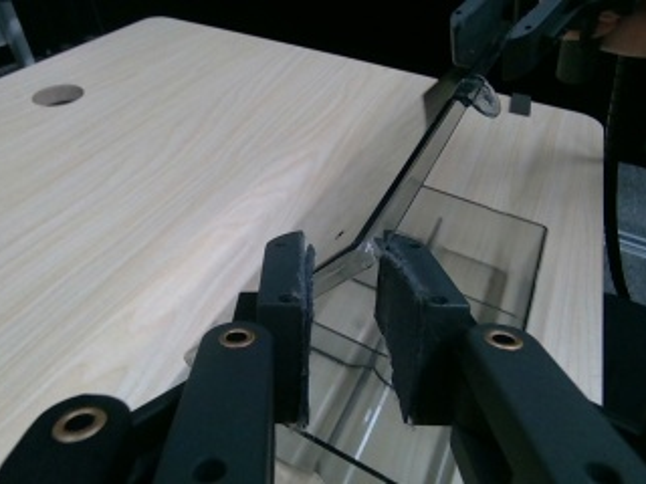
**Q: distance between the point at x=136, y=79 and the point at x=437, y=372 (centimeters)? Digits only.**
50.1

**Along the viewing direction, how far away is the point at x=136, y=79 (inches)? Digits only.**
18.7

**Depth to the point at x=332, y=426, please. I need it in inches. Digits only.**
8.6

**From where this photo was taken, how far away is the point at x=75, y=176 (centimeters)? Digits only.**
34.8

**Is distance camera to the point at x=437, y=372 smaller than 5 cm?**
Nope

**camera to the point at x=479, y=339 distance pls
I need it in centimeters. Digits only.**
7.0

